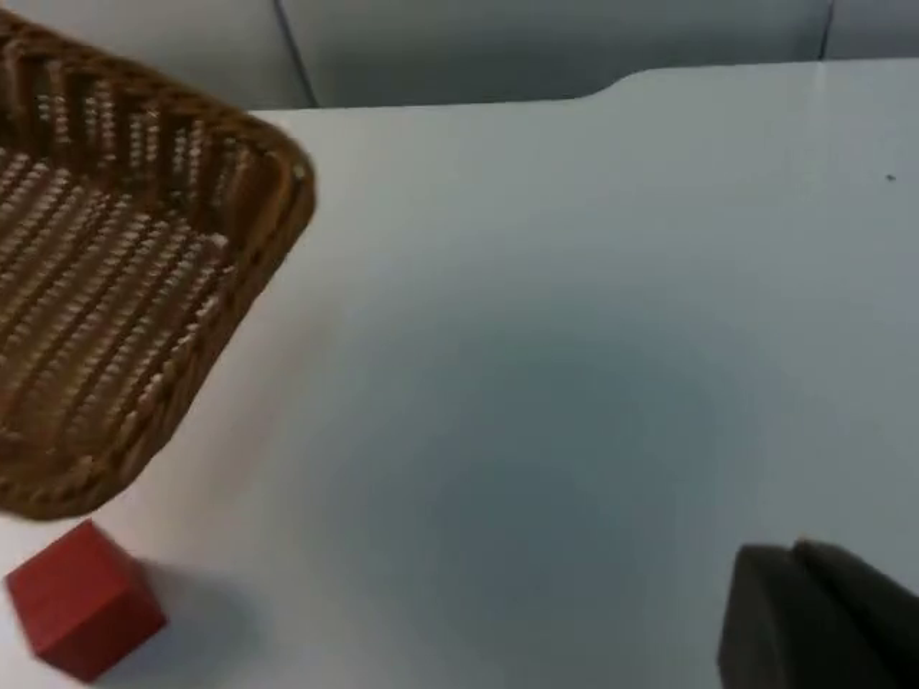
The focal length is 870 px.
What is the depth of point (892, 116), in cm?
57.9
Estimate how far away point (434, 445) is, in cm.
49.2
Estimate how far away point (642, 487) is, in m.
0.459
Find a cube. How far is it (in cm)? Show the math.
Pixel: (85, 600)
Endpoints: (44, 548), (121, 658)
Size in the image = sqrt((121 - 44)**2 + (658 - 548)**2) = 134 px
Real size ~ 6.7 cm
Depth = focal length * real size / size in the image = 870 * 6.7 / 134 = 43.5 cm
